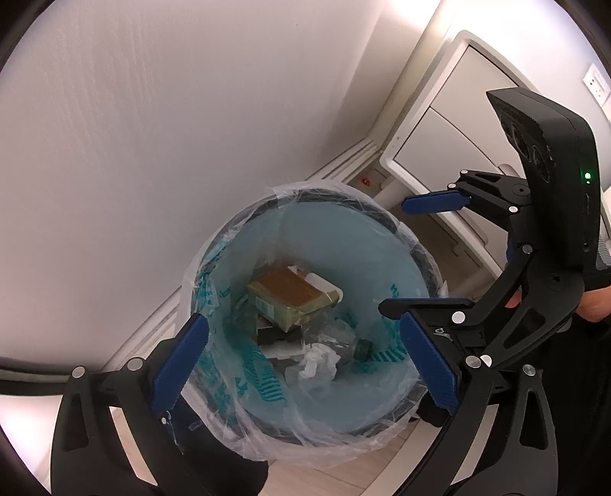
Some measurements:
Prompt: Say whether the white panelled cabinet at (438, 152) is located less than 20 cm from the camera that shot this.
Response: nope

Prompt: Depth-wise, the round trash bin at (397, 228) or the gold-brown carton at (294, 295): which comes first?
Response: the round trash bin

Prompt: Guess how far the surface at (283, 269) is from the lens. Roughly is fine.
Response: about 32 cm

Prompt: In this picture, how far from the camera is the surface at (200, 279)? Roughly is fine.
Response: about 17 cm

